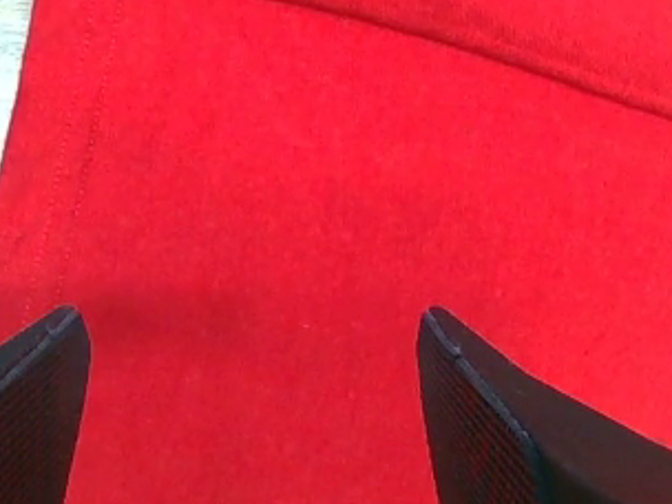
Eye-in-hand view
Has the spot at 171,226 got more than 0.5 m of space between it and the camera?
no

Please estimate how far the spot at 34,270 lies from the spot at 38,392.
approximately 0.110 m

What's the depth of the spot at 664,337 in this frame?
approximately 0.244 m

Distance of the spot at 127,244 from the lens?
approximately 0.223 m

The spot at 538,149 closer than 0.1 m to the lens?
no

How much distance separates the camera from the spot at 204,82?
approximately 0.223 m

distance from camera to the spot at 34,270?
approximately 0.220 m

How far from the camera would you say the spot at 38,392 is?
approximately 0.118 m

